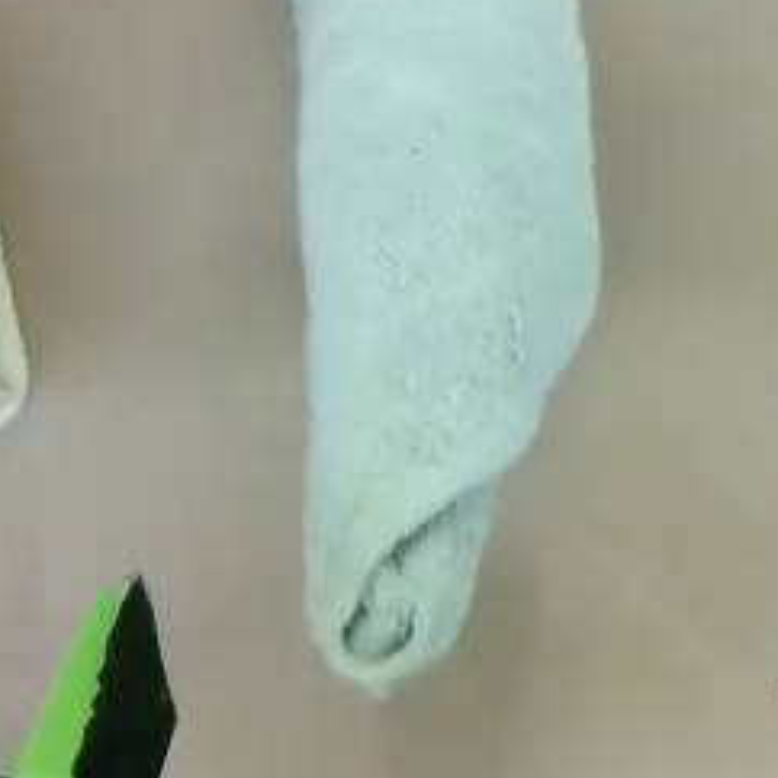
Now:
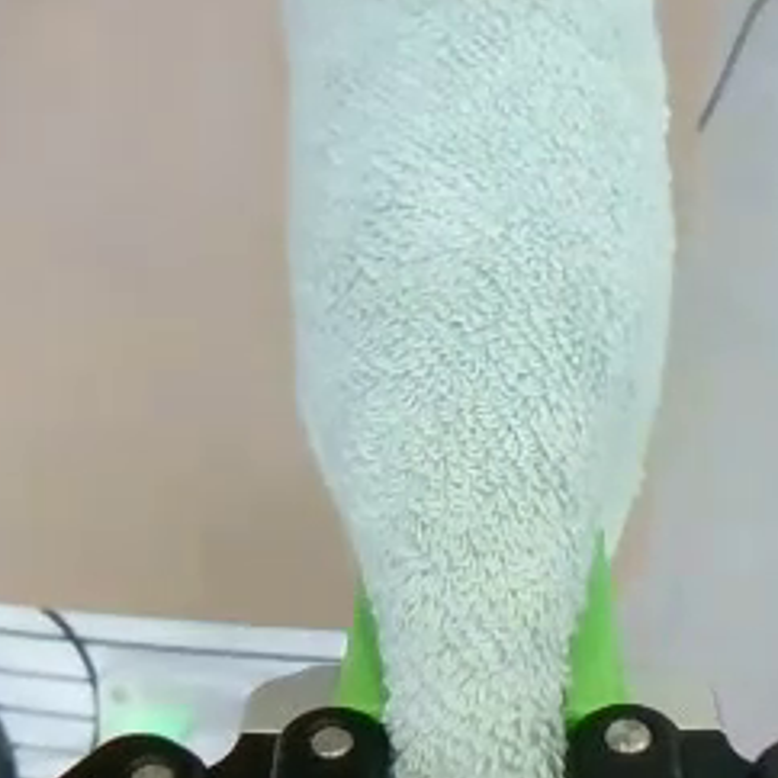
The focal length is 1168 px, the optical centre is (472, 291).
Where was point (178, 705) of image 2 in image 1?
out of view
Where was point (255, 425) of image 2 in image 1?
out of view
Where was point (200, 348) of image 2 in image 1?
out of view
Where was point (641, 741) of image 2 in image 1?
on the gripper
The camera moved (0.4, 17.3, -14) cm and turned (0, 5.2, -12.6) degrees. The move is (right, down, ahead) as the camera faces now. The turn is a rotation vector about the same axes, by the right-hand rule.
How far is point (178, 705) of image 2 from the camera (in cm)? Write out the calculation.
Match in image 1: out of view, so can't triangulate
Depth by eye: about 71.4 cm
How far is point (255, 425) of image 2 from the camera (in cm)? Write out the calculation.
Match in image 1: out of view, so can't triangulate
Depth by eye: about 53.9 cm
